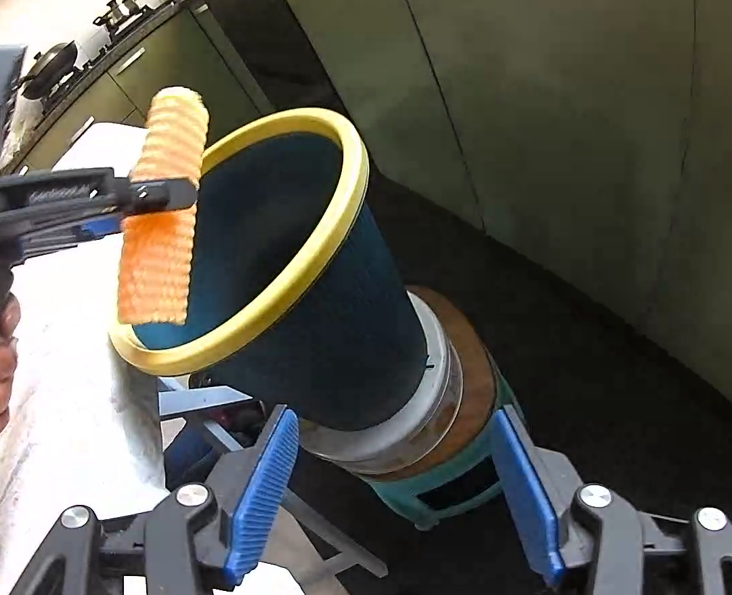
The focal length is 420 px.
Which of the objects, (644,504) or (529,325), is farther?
(529,325)

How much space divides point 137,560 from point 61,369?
20.7 cm

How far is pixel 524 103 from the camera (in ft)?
1.595

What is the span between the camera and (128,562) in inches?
2.51

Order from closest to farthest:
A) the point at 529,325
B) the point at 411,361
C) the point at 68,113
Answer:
the point at 411,361 < the point at 529,325 < the point at 68,113

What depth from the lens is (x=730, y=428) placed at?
19.76 inches

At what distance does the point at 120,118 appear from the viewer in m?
1.320

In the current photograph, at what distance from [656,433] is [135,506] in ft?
2.496

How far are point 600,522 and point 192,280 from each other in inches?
14.21

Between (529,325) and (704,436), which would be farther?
(529,325)

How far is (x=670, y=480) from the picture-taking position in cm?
52.3

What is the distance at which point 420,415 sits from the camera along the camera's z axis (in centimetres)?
37.3

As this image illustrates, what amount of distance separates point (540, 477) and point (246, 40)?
1.376 meters

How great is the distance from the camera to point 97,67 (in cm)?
115.3

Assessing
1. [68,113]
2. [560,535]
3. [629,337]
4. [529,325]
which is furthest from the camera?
[68,113]

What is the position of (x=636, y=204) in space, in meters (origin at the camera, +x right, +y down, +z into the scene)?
(0.347, -0.123, 0.445)

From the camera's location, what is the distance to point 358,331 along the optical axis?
256 mm

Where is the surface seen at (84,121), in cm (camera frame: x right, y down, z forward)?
(-109.9, -68.8, 123.7)

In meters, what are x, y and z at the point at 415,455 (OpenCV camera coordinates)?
(0.050, 0.162, 0.403)

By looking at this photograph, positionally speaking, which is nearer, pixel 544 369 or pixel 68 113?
pixel 544 369

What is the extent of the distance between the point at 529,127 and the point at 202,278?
0.463 metres

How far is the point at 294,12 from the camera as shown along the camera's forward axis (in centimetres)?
74.5

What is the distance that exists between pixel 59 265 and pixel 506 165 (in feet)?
2.096
